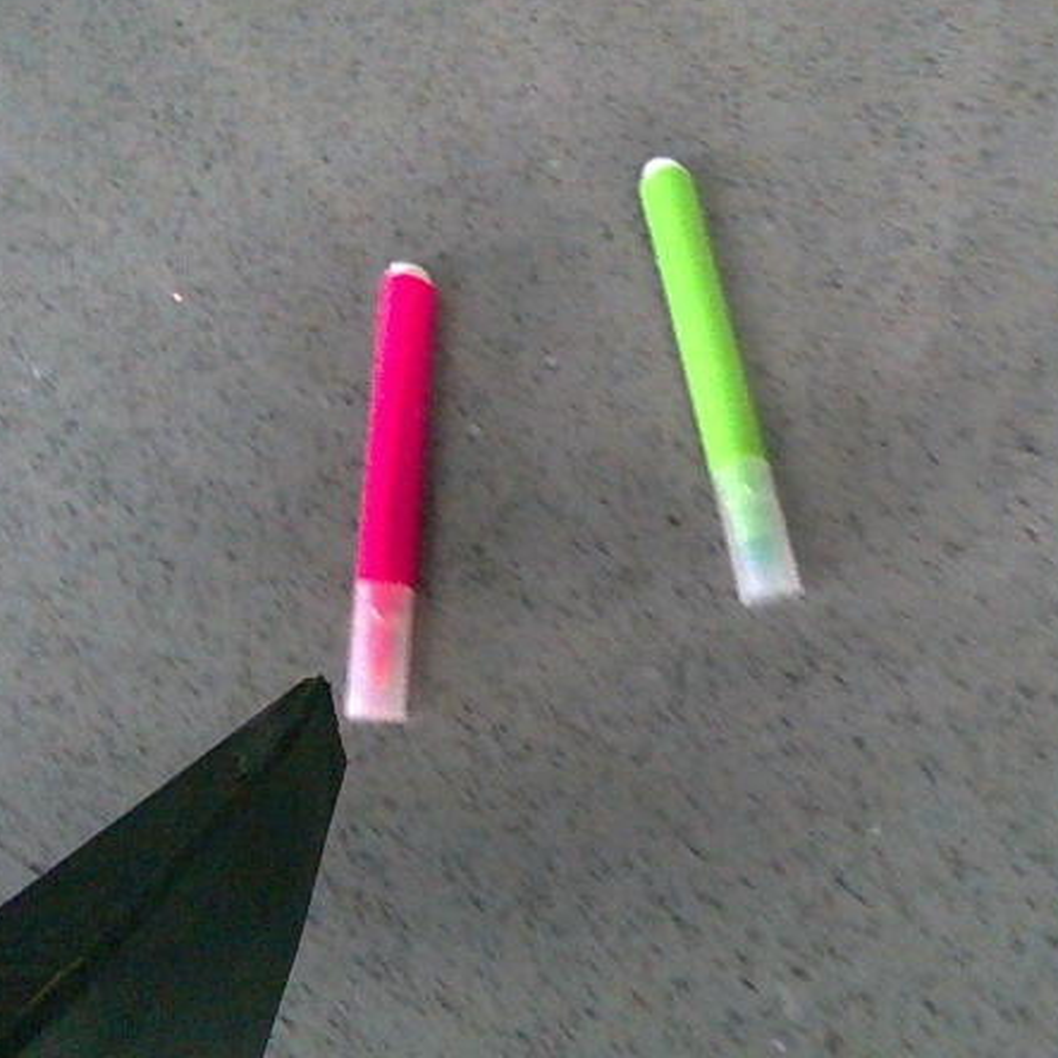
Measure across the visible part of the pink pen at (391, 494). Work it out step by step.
Real size ≈ 13.3 cm
Edges: (375, 719), (408, 264)
Size in the image = √((408 − 375)² + (719 − 264)²) = 456 px
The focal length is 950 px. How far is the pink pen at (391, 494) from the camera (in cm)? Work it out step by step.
Depth = focal length × real size ÷ size in the image = 950 × 13.3 ÷ 456 = 27.7 cm
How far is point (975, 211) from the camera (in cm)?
26.5
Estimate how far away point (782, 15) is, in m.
0.303
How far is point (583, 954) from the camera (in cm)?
22.4
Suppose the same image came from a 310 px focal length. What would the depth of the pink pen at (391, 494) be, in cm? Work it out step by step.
Depth = focal length × real size ÷ size in the image = 310 × 13.3 ÷ 456 = 9.0 cm
